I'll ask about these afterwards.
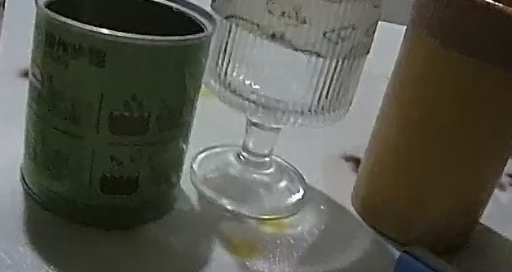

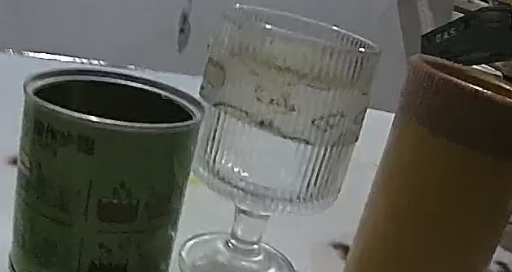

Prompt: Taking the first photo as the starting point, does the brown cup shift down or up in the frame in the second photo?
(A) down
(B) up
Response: A

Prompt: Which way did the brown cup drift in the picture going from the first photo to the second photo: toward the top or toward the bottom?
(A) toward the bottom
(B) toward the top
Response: A

